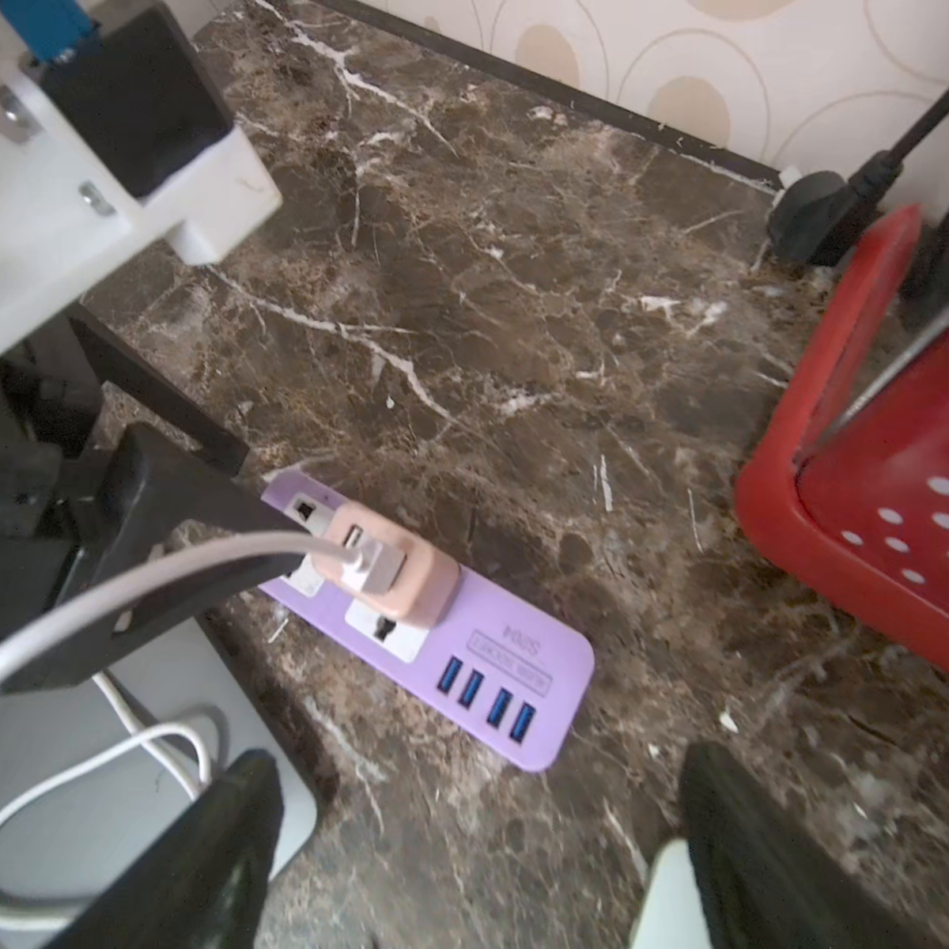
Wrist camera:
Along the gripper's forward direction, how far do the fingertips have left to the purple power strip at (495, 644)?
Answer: around 0.092 m
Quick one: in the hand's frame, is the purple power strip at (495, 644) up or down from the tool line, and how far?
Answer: down: 0.058 m
